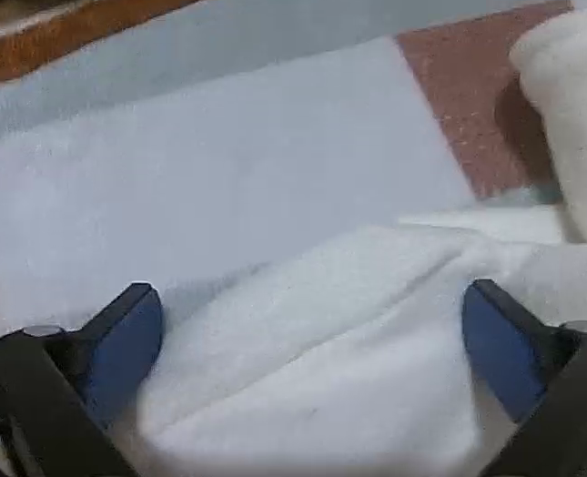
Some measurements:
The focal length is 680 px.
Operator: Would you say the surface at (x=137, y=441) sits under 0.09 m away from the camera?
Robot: No.
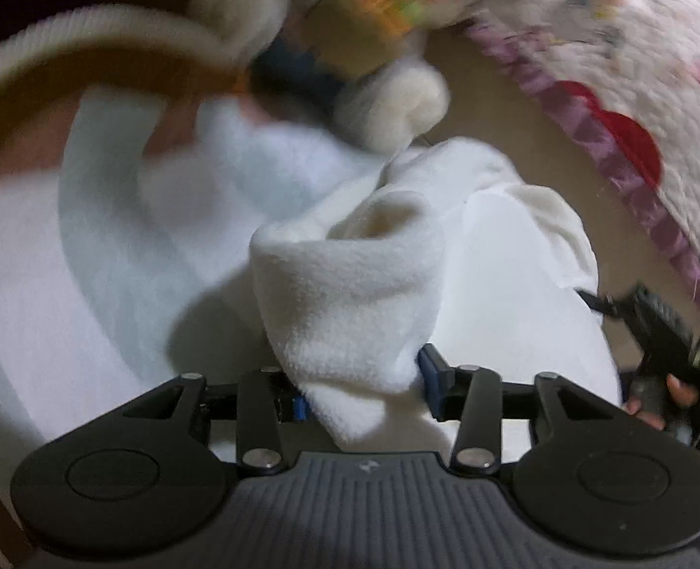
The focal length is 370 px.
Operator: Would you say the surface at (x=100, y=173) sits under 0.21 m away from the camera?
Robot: Yes.
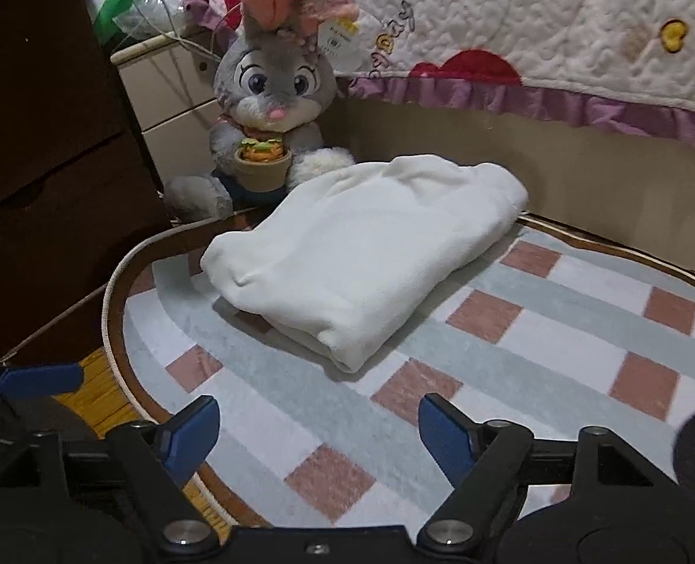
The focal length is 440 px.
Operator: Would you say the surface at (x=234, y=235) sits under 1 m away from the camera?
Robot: Yes.
